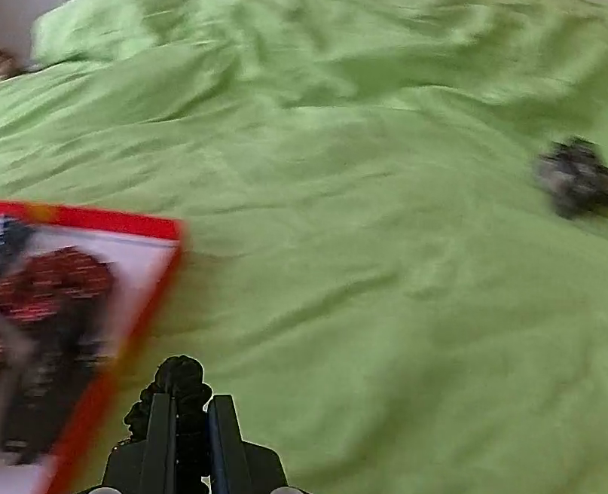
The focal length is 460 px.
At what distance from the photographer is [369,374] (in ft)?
0.897

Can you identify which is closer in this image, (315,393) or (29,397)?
(29,397)

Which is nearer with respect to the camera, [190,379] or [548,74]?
[190,379]

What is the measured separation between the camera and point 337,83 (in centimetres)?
54.5

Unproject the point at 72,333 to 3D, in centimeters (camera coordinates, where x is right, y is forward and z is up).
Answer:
(-13.6, 24.6, -5.1)

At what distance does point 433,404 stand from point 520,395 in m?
0.064

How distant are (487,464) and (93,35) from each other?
73.1cm

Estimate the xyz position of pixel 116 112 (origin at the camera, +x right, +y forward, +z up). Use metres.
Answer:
(-0.225, 0.527, 0.173)

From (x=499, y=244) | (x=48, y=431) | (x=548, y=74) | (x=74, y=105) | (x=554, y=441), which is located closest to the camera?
(x=48, y=431)

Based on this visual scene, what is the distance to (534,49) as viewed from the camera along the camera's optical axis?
483 mm

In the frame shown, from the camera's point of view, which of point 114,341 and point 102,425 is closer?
point 102,425

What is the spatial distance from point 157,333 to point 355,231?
17.8cm

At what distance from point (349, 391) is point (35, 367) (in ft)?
0.608

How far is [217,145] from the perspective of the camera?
490 mm

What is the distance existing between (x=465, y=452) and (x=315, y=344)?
117mm

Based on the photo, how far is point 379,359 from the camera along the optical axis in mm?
283

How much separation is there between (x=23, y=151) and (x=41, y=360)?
0.371m

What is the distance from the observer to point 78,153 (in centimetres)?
47.6

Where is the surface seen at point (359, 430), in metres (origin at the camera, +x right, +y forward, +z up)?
(0.035, 0.247, -0.101)

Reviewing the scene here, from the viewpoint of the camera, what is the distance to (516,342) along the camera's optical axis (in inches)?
11.76

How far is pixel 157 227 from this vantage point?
1.158ft

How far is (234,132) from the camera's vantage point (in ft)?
1.694

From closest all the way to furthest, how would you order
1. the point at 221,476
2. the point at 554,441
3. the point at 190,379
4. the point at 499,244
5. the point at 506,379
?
the point at 221,476 → the point at 190,379 → the point at 554,441 → the point at 506,379 → the point at 499,244
